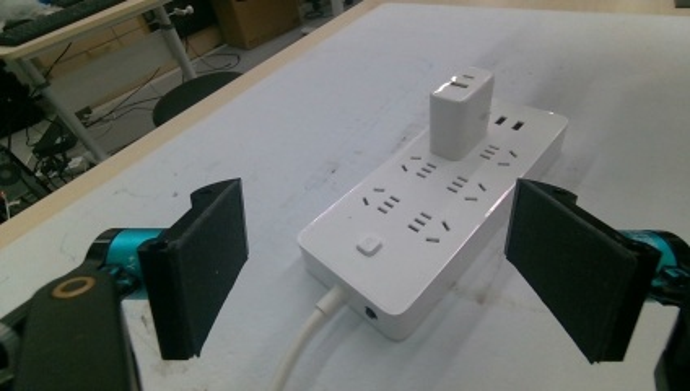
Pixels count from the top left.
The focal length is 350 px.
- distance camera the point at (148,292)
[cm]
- 7.1 centimetres from the camera.
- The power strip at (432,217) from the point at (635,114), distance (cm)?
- They're about 23.4 centimetres apart.
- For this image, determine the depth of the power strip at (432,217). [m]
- Roughly 0.221 metres.
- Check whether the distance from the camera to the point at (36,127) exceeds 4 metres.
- No.
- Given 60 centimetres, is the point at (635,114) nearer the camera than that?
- Yes.
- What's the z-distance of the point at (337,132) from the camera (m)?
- 0.358 metres from the camera.
